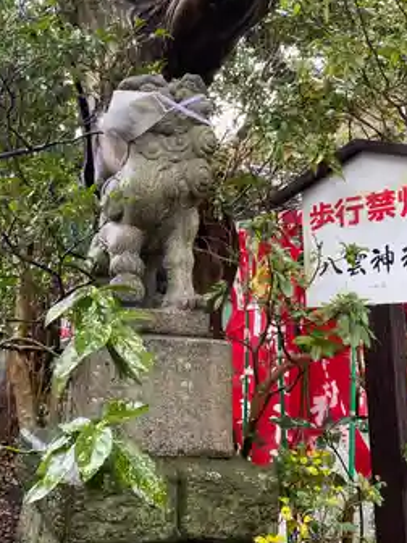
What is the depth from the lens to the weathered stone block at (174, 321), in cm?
232.6
